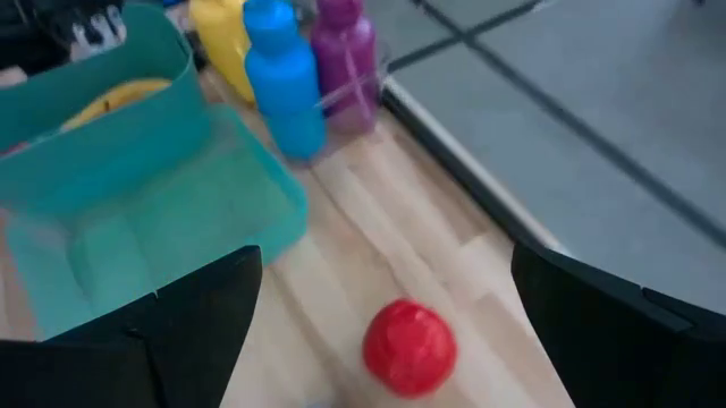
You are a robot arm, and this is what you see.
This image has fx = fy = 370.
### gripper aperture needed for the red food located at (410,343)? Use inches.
Approximately 2.8in

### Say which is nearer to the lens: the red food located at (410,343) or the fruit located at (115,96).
The red food

